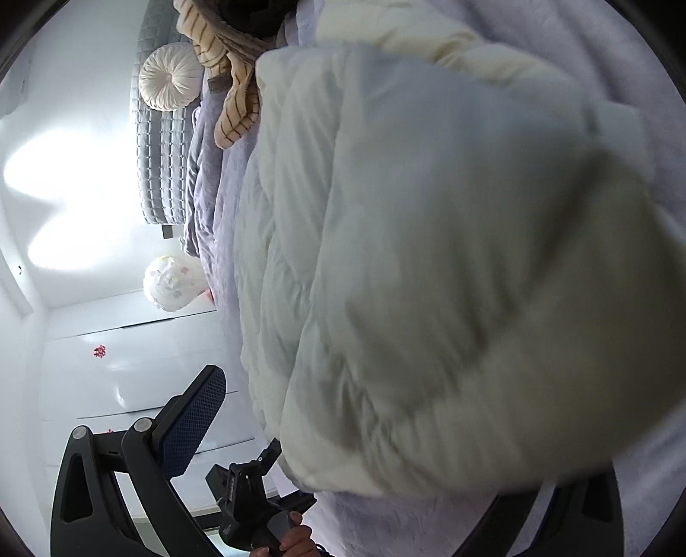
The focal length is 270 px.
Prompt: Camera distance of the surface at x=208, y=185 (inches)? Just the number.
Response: 32.3

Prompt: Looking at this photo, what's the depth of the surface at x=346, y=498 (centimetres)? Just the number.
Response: 21.9

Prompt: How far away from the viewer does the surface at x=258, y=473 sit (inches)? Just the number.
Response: 8.7

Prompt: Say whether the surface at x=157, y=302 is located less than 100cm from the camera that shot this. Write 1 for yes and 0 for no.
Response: 0

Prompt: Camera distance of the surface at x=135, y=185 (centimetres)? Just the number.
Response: 123.4

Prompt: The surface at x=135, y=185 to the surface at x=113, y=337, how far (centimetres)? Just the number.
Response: 123.9

